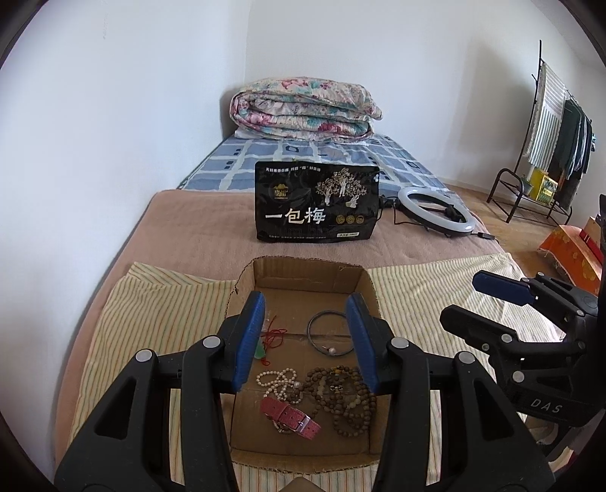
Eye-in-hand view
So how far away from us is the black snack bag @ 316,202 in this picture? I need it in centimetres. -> 42.8 centimetres
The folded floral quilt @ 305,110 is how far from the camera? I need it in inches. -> 39.3 inches
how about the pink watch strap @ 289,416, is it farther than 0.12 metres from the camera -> yep
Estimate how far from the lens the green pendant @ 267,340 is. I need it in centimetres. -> 27.9 centimetres
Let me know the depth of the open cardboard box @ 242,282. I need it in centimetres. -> 29.3 centimetres
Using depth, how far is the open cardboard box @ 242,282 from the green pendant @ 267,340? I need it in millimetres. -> 83 millimetres
